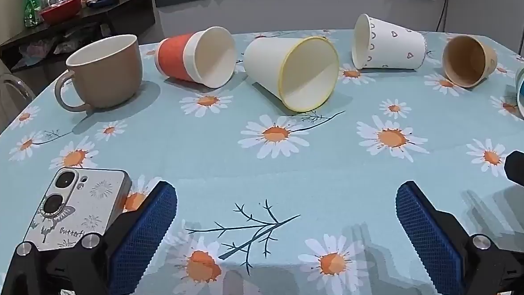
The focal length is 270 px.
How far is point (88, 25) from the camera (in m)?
0.71
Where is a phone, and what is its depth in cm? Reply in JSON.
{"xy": [81, 201], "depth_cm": 14.9}
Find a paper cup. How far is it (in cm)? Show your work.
Pixel: (299, 71)
Edges: (290, 38), (292, 110)
Apparent size = sqrt((292 - 290)^2 + (110 - 38)^2) = 72 px
Physical size: about 6.9 cm
Distance from the camera = focal length * physical size / apparent size = 270 * 6.9 / 72 = 25.9 cm
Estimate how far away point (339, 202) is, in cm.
17.4
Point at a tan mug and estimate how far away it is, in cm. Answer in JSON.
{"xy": [106, 69], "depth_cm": 25.0}
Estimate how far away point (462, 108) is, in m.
0.27
